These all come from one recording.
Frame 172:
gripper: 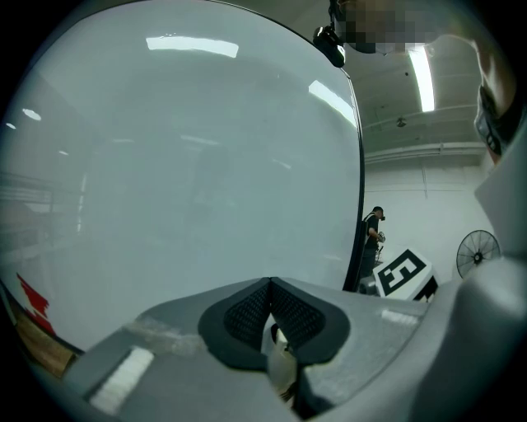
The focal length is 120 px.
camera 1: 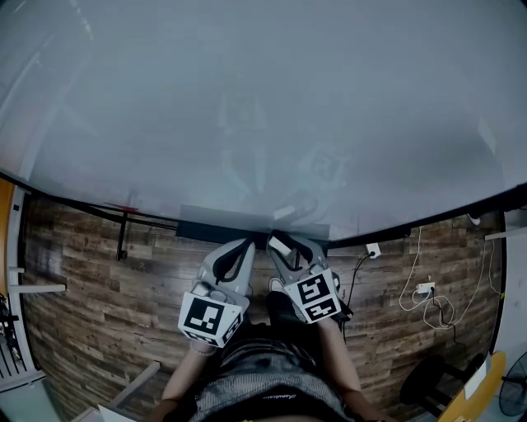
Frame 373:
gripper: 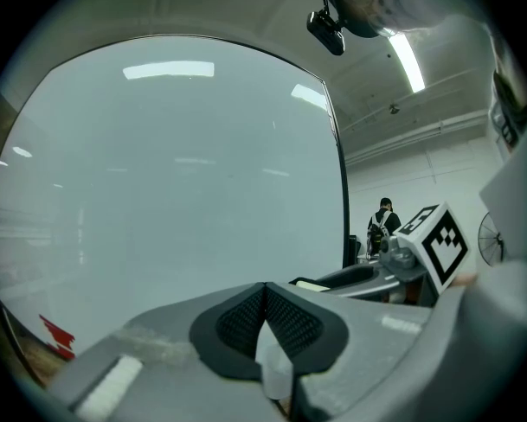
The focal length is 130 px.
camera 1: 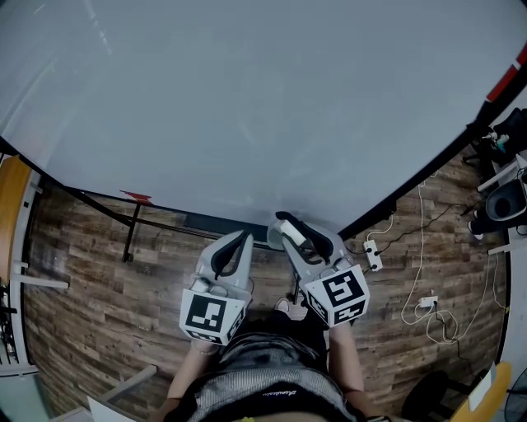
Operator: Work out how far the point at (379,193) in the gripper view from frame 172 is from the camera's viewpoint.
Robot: 196.7 centimetres
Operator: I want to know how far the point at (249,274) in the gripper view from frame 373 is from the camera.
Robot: 18.9 centimetres
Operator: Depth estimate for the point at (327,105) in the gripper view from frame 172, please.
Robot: 18.6 centimetres
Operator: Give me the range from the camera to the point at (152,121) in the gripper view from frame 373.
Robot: 14.5 centimetres
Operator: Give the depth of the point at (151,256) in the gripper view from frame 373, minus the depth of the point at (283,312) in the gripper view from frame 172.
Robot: 5.9 centimetres
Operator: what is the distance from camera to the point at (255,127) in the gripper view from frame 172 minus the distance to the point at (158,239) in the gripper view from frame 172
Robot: 3.5 centimetres
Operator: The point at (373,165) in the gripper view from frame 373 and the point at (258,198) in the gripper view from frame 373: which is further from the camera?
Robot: The point at (373,165) in the gripper view from frame 373
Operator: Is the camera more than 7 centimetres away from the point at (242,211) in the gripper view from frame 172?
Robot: Yes
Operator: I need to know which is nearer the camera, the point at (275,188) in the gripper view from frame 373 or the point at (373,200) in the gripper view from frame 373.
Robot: The point at (275,188) in the gripper view from frame 373
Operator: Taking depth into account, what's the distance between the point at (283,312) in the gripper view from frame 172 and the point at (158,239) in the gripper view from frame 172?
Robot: 12.7 centimetres
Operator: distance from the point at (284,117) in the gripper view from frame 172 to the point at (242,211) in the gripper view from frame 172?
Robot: 14.2 centimetres
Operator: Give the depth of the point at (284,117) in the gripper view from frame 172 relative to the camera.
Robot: 14.8 centimetres
